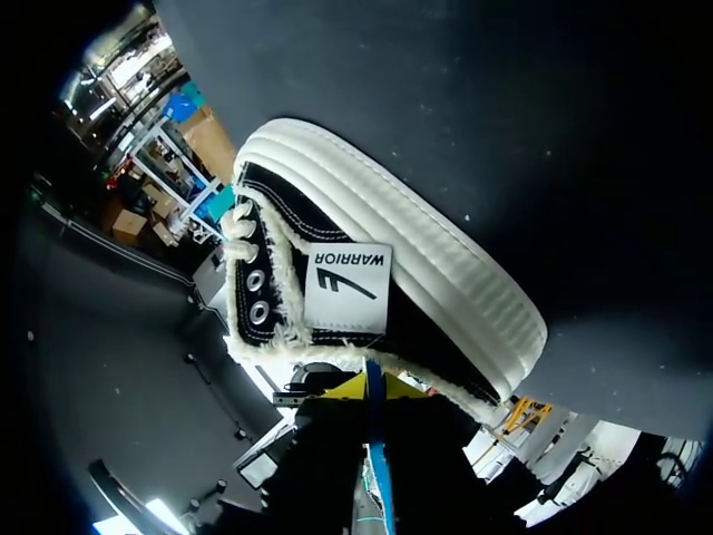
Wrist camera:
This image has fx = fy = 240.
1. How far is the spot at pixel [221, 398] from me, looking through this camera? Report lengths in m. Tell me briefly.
2.25 meters, roughly.
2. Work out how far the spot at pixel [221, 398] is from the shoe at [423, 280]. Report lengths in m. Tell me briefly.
They're about 3.22 meters apart.
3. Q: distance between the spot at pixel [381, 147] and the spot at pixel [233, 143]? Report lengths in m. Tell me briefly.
Somewhere around 0.52 meters.
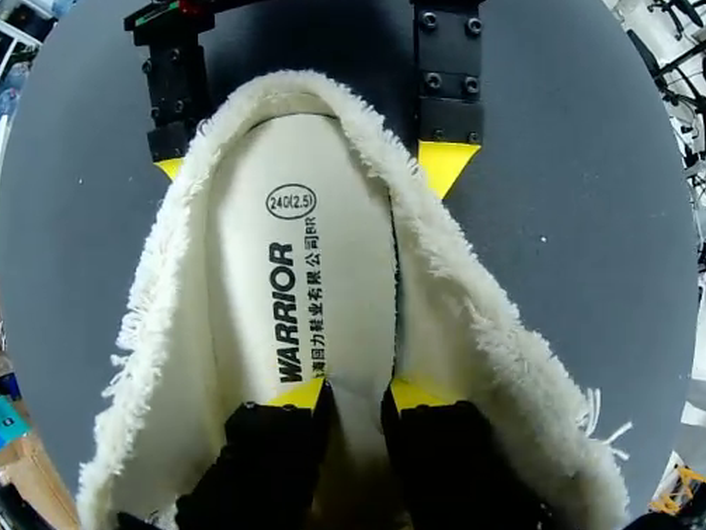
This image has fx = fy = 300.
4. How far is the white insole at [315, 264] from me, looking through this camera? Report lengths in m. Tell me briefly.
0.09 meters, roughly.
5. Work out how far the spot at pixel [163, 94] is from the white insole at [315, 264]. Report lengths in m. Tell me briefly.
They're about 0.09 meters apart.
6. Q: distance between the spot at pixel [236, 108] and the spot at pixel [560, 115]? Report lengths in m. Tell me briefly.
Somewhere around 0.15 meters.
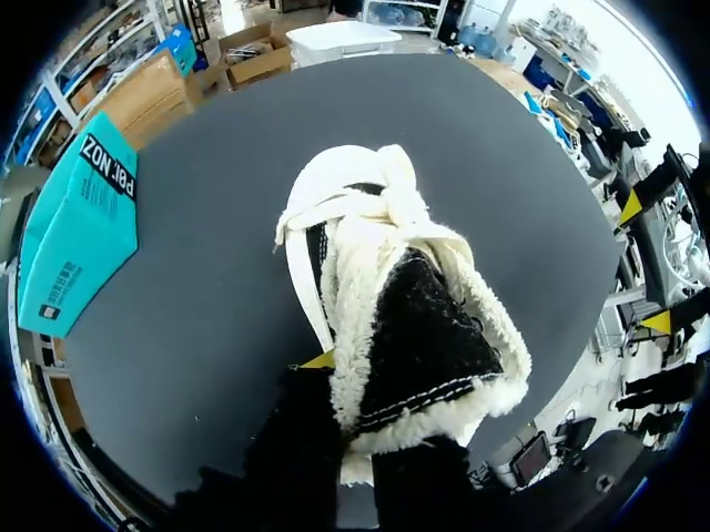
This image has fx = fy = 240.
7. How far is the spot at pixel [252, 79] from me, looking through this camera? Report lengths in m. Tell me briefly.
1.12 meters, roughly.
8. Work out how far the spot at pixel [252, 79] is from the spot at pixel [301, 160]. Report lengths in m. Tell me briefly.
They're about 1.55 meters apart.
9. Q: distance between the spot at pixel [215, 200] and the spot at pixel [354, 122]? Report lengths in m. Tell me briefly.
Somewhere around 0.21 meters.
